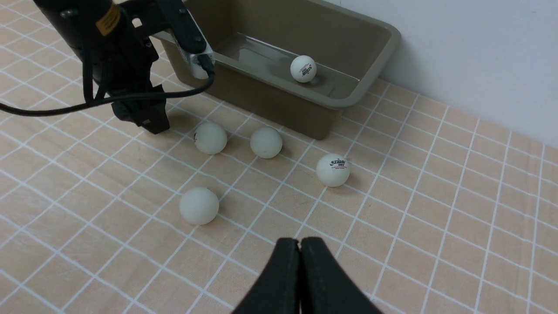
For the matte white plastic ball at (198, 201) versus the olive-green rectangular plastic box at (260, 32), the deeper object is the olive-green rectangular plastic box.
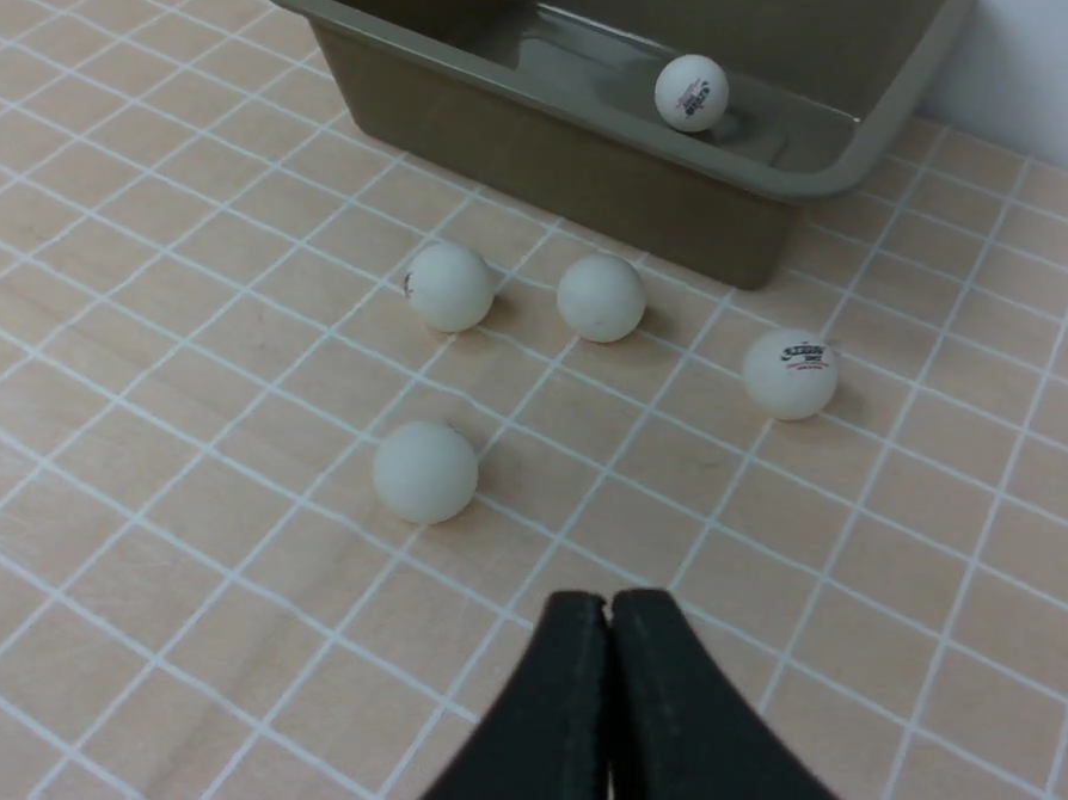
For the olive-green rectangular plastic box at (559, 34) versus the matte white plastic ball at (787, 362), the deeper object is the olive-green rectangular plastic box.
